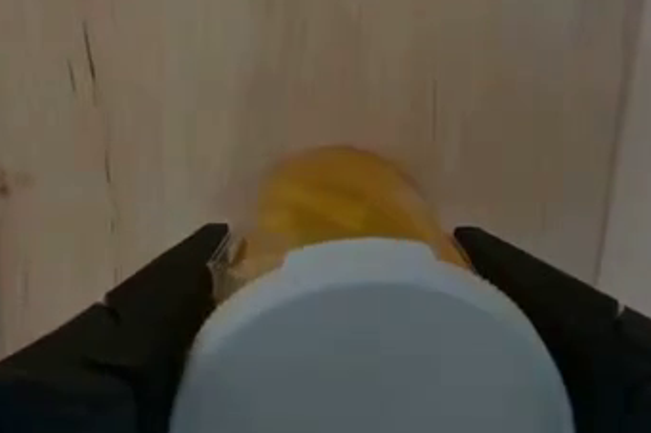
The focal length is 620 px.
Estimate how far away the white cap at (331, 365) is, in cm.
7.1
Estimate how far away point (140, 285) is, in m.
0.080
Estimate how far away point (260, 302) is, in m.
0.073
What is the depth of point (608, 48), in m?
0.125
